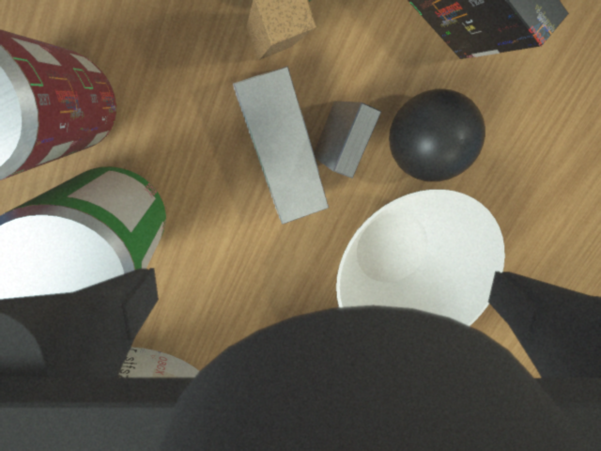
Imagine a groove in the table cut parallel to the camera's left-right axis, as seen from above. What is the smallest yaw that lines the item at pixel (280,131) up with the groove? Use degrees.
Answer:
73
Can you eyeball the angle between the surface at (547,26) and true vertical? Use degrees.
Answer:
90
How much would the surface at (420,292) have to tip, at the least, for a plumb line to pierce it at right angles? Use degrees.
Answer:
59
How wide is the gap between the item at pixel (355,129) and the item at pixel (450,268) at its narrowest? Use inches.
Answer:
1.2
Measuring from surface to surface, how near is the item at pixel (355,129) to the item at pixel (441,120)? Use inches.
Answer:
1.0
